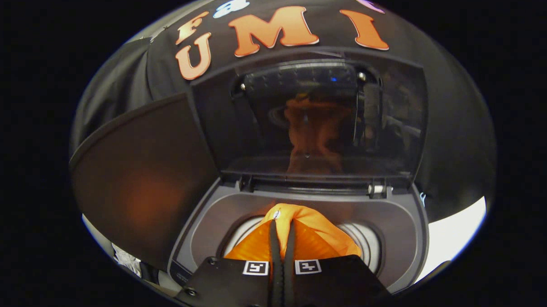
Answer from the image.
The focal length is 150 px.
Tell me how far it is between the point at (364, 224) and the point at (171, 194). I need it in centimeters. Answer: I'd say 34.7cm.
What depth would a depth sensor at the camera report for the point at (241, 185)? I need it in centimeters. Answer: 26.0cm from the camera.
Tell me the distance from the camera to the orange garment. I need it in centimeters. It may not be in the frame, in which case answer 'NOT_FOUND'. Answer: 9.8cm, roughly.
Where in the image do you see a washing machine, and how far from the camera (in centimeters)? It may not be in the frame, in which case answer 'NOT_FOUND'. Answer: (396, 220), 13.7cm
